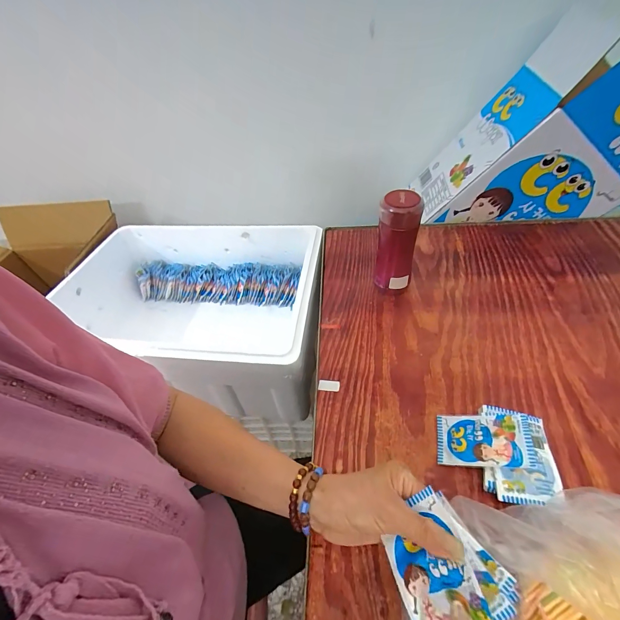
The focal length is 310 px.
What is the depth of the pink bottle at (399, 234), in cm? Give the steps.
Edges: (404, 189), (392, 290)
True size ≈ 18.1 cm
Apparent size = √((404 - 392)² + (290 - 189)²) = 102 px
Depth = focal length · true size / apparent size = 310 · 18.1 / 102 = 55.0 cm
